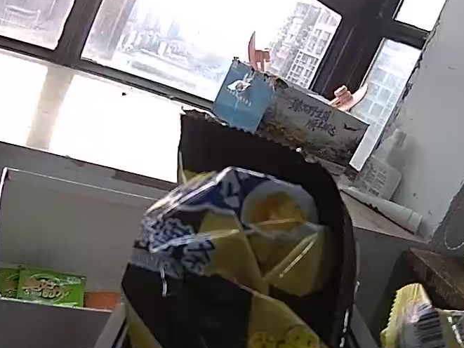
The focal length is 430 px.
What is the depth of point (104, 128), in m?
0.626
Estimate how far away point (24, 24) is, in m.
0.861
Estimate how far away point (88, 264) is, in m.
0.502
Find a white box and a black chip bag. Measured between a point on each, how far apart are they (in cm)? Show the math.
White box: pixel (55, 224), depth ≈ 45.9 cm
Black chip bag: pixel (238, 280), depth ≈ 9.2 cm
Gap in the image plane ≈ 20.6 cm
Depth gap = 45.9 - 9.2 = 36.7 cm
Distance = sqrt(gap in the image plane^2 + depth gap^2) = sqrt(20.6^2 + 36.7^2) = 42.1 cm
